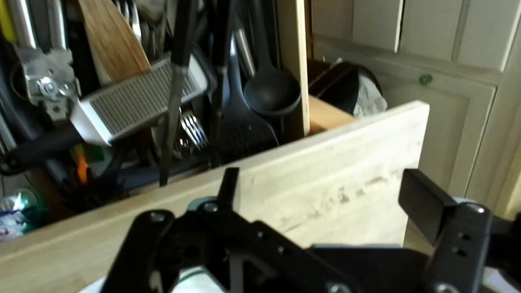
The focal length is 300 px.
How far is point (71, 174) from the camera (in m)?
0.392
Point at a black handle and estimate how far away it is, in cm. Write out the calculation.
Pixel: (38, 149)
Edge pixels: (33, 140), (43, 161)
Apparent size = √((43 - 33)² + (161 - 140)²) = 23 px
Actual size ≈ 2.7 cm
Depth = focal length · actual size / apparent size = 300 · 2.7 / 23 = 35.2 cm
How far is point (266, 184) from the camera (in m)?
0.347
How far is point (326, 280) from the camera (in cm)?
7.1
